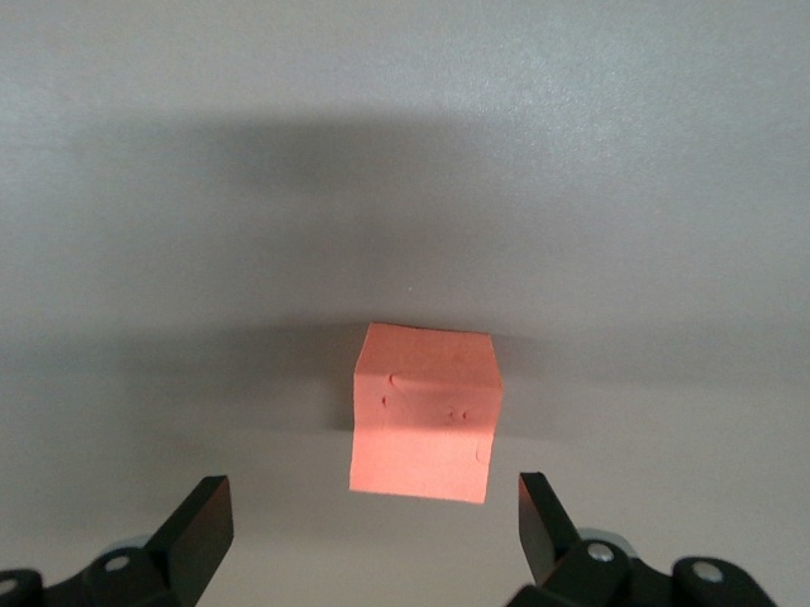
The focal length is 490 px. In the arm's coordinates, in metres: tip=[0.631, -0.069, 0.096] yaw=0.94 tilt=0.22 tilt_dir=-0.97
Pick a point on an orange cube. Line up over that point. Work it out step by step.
Orange cube: at (423, 412)
Spot straight below the gripper: (391, 402)
Offset right in the image ≈ 0.014 m
Offset up in the image ≈ -0.005 m
Image right, in the arm's axes = (cos(yaw), sin(yaw)) = (cos(0.94), sin(0.94)) = (0.590, 0.808)
Image up, in the arm's axes = (-sin(yaw), cos(yaw)) = (-0.808, 0.590)
Move = offset right × image right + offset up × image up = 0.014 × (0.590, 0.808) + (-0.005) × (-0.808, 0.590) = (0.012, 0.008) m
New position = tip + move = (0.631, -0.069) + (0.012, 0.008) = (0.643, -0.061) m
Distance to move = √(0.012² + 0.008²) = 0.014 m
Lined up to begin with (within 0.02 m)? 0.014 < 0.02, so yes
